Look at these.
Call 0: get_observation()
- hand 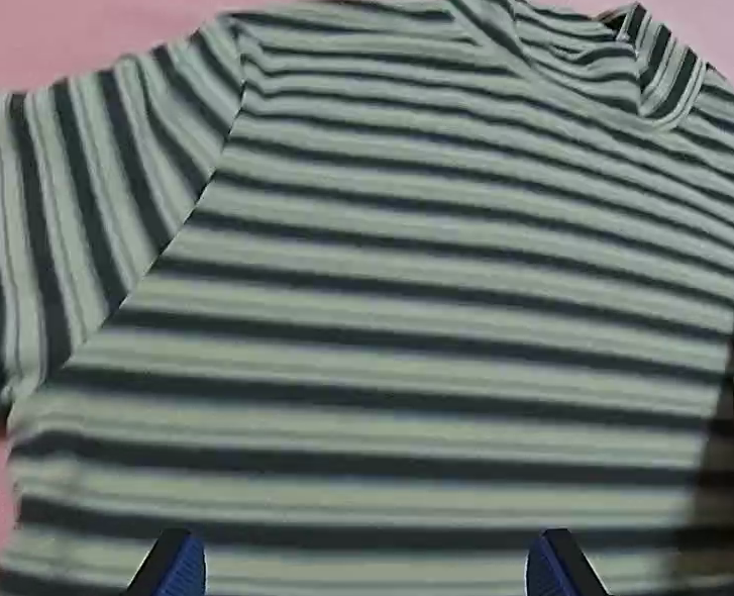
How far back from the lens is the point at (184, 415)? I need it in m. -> 0.150
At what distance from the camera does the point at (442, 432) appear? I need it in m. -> 0.160
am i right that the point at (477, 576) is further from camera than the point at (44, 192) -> No.
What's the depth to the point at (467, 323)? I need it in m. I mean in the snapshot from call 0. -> 0.181
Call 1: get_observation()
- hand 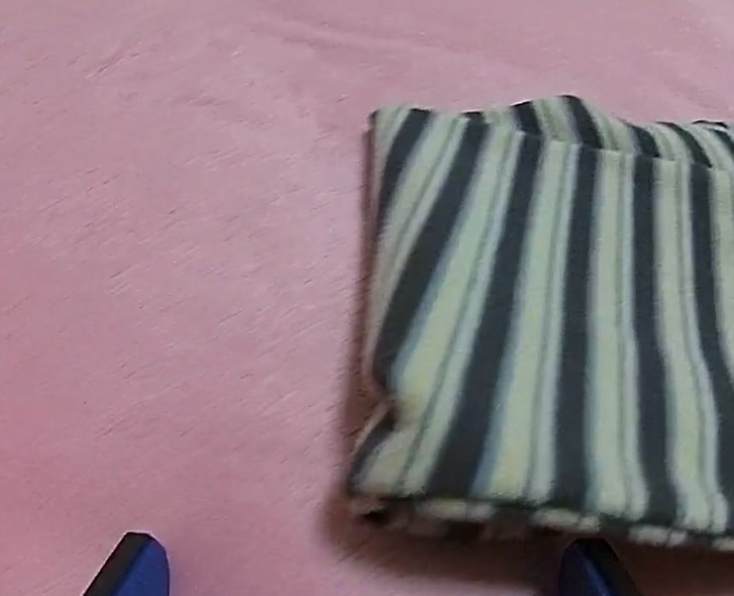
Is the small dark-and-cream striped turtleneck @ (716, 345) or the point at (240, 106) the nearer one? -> small dark-and-cream striped turtleneck @ (716, 345)
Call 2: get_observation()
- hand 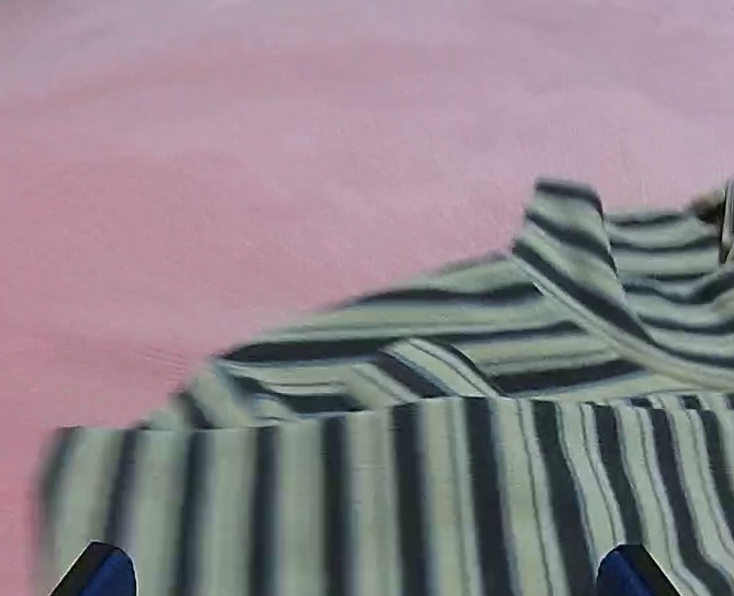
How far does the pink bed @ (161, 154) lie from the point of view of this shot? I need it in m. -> 0.325
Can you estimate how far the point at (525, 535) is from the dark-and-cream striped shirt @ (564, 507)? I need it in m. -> 0.013
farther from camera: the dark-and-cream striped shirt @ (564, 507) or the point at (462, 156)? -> point at (462, 156)
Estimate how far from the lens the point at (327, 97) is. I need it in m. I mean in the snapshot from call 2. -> 0.384
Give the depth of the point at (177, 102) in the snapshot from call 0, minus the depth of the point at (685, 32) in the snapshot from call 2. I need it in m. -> -0.414
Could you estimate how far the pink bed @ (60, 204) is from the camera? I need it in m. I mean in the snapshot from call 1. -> 0.157
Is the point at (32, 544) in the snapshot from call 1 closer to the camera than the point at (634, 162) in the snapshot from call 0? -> Yes.
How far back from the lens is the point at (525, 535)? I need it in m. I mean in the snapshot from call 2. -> 0.134
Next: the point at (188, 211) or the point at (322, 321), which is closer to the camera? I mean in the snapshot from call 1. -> point at (322, 321)
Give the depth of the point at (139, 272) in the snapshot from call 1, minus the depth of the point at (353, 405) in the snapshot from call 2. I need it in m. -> -0.022
